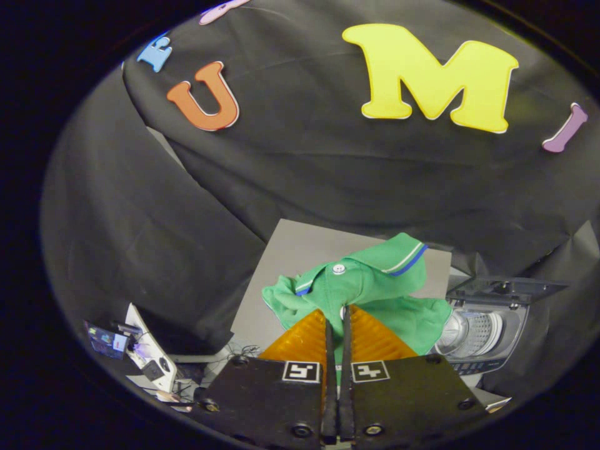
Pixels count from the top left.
Q: Find the depth of the point at (464, 249). (in centimetres)
A: 89.3
Q: Are the camera and the spot at (485, 331) separated by more than 20 cm? Yes or no?
A: Yes
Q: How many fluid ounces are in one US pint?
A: There are 16 US fluid ounces in one US pint.
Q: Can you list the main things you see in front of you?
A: I see a green garment on a grey surface, colourful letters on a dark cloth backdrop, an open-lidded device with a round metallic part, and my gripper's orange fingers.
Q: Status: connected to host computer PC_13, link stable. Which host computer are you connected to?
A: I am connected to PC_13.
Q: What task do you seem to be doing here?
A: Handling a green garment
Q: In the actual world, the point at (217, 260) is how far from the grey mat at (291, 250)? (in centimetres)
A: 81.5
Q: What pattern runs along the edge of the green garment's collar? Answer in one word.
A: Stripes
